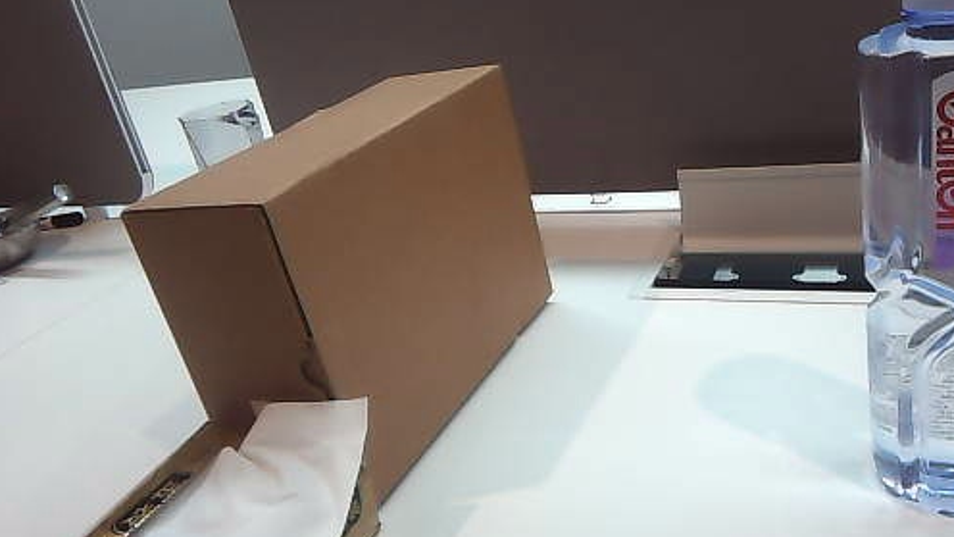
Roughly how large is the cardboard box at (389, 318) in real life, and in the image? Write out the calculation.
True size ≈ 19.2 cm
Edge pixels: (298, 123), (441, 430)
Size in pixels = √((441 - 298)² + (430 - 123)²) = 339 px
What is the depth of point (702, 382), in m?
0.51
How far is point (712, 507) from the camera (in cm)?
41.4
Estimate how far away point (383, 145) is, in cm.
45.0
